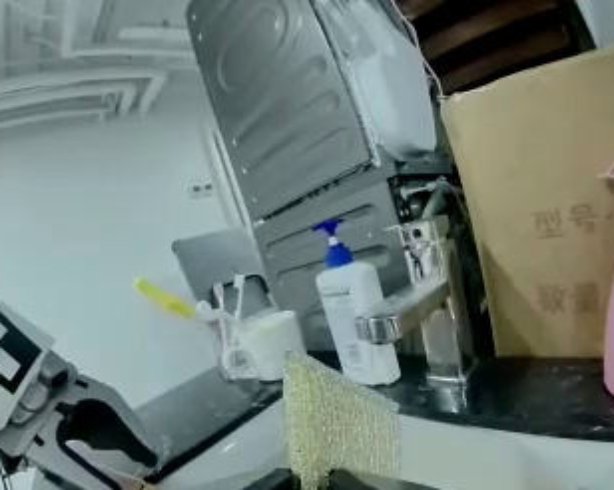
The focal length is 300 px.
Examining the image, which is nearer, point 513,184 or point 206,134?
point 513,184

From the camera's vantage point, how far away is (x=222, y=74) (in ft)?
2.980

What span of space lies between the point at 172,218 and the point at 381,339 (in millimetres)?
2385

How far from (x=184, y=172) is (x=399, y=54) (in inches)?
83.21

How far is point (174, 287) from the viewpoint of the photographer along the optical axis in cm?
216.4

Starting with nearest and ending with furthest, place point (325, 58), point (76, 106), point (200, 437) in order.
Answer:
point (200, 437) < point (325, 58) < point (76, 106)

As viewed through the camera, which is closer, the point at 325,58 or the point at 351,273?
the point at 351,273

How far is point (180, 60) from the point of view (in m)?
2.072

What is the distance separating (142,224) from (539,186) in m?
2.370

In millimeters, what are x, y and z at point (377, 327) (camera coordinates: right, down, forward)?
(52, 59, 209)

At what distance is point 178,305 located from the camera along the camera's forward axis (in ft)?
1.112

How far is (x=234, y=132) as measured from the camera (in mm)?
926

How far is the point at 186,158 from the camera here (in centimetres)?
249.3

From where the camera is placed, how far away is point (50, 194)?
1750 millimetres

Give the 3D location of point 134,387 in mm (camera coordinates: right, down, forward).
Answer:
(-1219, 933, 1775)

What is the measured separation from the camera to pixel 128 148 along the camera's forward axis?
2.187 m

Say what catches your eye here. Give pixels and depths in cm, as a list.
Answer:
- scrubber [333,419]: 10.2 cm
- tap [413,315]: 22.1 cm

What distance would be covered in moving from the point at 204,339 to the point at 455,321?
2253 millimetres
